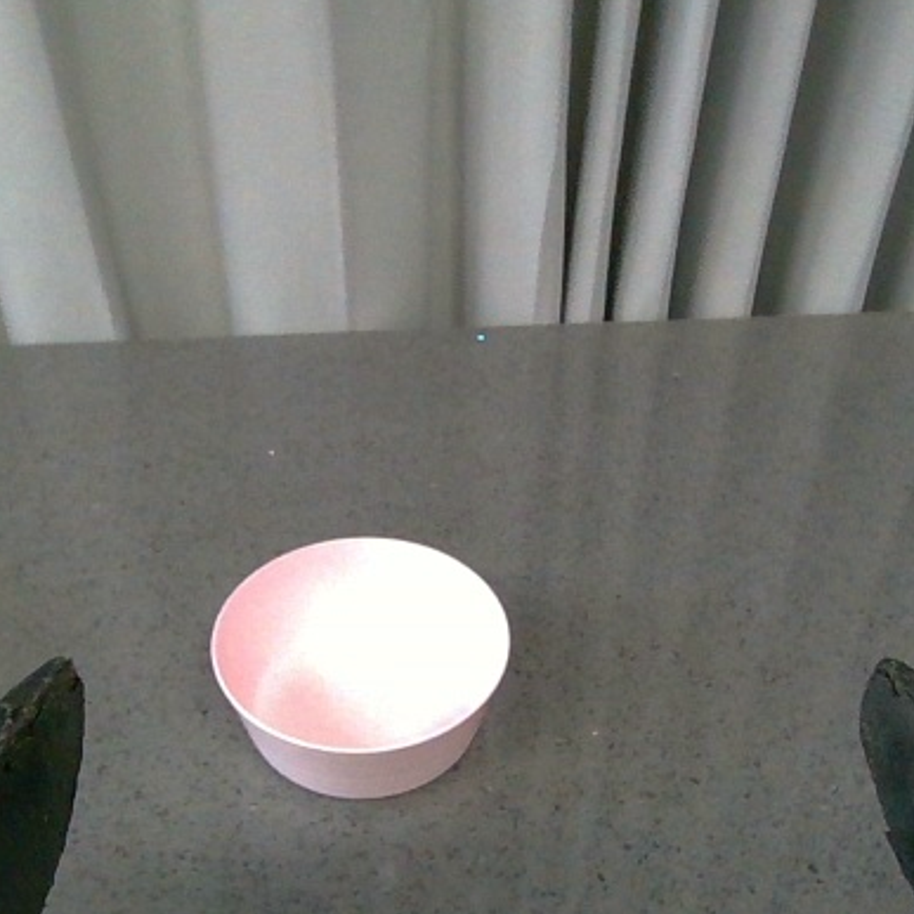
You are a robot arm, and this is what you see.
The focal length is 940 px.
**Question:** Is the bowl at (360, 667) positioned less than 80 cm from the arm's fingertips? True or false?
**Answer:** true

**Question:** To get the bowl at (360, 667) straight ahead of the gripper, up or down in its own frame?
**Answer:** down

